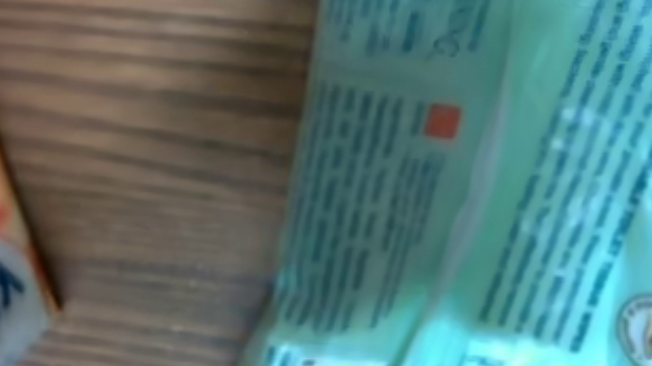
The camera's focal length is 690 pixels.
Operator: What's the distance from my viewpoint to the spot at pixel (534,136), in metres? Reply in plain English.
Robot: Along the camera's viewing axis, the spot at pixel (534,136) is 0.101 m out.
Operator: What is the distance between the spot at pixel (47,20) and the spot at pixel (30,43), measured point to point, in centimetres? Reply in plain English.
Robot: The real-world distance between the spot at pixel (47,20) and the spot at pixel (30,43) is approximately 0.6 cm.
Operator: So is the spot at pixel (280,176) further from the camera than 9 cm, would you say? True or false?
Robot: true
